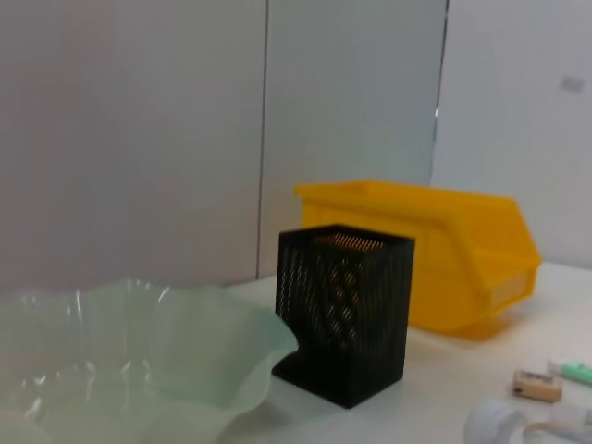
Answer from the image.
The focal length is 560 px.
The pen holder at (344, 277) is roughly 3.8 in across.
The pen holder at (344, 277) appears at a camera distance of 14.4 in.
